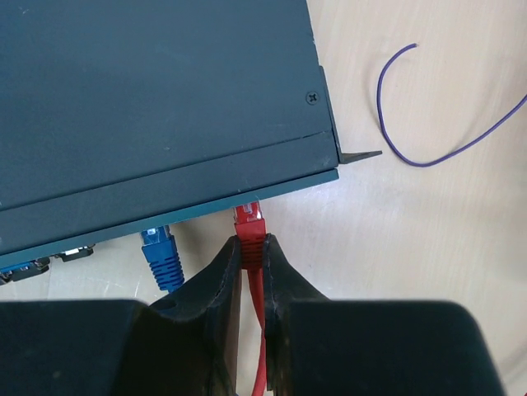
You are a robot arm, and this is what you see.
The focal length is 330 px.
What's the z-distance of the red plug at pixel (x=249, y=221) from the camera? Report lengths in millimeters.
Approx. 141 mm.
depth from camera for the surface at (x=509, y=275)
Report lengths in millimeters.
Approx. 211 mm.
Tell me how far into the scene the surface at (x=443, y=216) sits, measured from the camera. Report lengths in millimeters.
Approx. 198 mm.
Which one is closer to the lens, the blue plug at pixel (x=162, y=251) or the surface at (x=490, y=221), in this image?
The blue plug at pixel (x=162, y=251).
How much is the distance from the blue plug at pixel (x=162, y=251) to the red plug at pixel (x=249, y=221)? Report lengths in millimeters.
Approx. 40 mm.
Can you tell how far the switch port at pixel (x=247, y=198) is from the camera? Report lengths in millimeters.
Approx. 131 mm.
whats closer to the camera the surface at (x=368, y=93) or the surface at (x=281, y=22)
The surface at (x=281, y=22).
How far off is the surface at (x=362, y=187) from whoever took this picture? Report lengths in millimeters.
Approx. 187 mm.
